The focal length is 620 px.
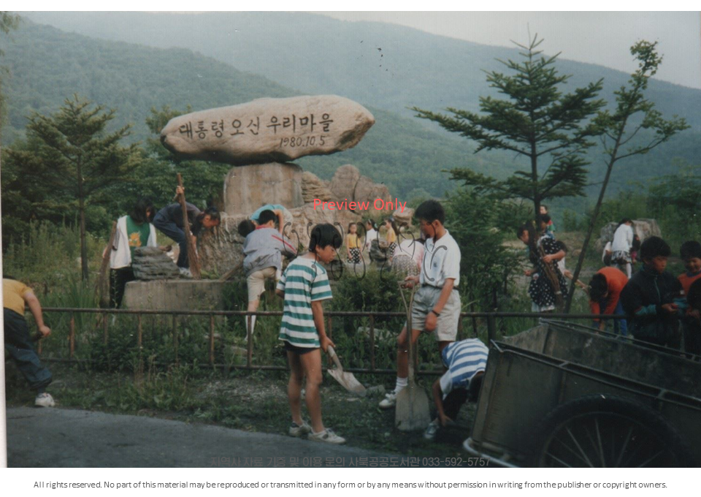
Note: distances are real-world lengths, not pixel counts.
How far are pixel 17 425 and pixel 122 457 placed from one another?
91 cm

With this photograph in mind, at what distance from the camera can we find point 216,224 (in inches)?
275

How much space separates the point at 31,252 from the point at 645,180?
4.95 meters

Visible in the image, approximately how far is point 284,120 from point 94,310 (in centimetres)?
304

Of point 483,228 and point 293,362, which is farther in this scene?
point 483,228

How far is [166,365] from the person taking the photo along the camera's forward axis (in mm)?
4727

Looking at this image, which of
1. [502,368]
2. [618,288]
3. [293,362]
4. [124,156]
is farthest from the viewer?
[124,156]

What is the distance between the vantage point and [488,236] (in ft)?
19.1

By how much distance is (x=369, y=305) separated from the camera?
5.58m

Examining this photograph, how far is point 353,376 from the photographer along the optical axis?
14.8ft

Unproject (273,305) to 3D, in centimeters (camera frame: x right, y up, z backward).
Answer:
(-73, -54, -582)

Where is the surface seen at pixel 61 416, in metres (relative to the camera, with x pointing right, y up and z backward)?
(-1.97, -1.14, -4.19)

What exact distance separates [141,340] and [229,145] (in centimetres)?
292

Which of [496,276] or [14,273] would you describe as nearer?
[14,273]

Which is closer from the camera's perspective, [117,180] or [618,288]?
[618,288]

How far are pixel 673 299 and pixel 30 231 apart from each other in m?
4.71

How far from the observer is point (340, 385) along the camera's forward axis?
4.58 meters

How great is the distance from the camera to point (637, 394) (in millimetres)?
2701

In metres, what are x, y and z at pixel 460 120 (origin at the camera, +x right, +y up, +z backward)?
(1.01, 1.18, -5.68)

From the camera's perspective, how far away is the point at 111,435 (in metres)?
3.93

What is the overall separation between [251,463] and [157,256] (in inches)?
110

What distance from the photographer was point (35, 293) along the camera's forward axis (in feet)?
15.6

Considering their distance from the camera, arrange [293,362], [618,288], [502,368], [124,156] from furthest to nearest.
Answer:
[124,156]
[618,288]
[293,362]
[502,368]
